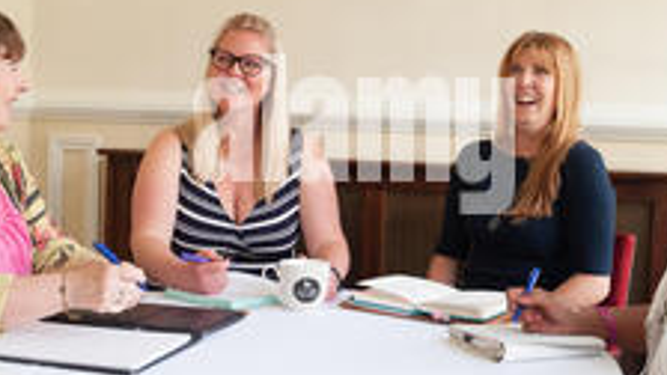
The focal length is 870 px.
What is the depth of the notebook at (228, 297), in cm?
162.6
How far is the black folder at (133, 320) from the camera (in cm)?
137.3
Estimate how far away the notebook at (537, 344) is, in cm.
131.7
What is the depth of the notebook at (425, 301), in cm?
160.0
